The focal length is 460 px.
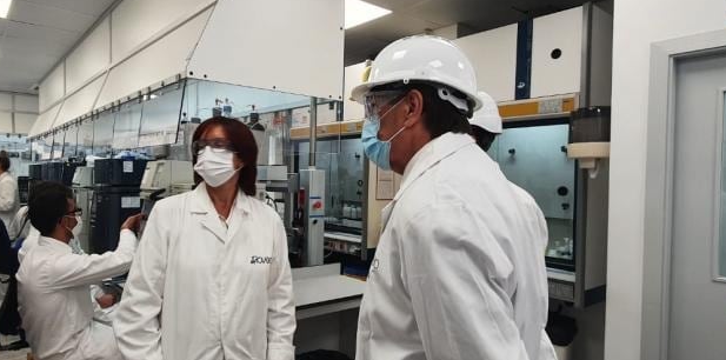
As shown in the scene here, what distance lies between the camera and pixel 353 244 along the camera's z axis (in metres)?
4.29

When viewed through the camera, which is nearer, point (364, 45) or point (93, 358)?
point (93, 358)

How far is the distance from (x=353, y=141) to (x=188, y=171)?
2263 mm

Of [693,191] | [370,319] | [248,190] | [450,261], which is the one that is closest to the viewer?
[450,261]

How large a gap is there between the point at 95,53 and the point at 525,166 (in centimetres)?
412

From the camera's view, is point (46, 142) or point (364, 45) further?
point (46, 142)

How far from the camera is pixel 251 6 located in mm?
2652

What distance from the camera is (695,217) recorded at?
2.28m

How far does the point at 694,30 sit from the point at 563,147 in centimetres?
135

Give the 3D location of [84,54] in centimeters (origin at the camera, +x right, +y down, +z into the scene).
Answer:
(-303, -136, 468)

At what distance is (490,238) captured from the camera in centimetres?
87

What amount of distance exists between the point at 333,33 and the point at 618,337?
2334 millimetres

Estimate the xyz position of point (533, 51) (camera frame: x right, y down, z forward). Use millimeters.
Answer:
(1080, -835, 3171)

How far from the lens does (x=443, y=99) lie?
108 cm

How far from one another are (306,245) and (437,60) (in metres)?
2.03

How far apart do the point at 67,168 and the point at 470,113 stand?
182 inches

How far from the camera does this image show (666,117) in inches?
90.0

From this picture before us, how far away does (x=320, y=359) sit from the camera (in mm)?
2268

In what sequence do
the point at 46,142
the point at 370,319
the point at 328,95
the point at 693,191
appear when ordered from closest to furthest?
the point at 370,319 < the point at 693,191 < the point at 328,95 < the point at 46,142

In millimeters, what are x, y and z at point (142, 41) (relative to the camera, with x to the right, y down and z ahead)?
(-1657, -1035, 3292)

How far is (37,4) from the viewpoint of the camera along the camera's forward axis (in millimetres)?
3725

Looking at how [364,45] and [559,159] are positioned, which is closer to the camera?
[559,159]

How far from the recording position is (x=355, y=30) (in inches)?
176
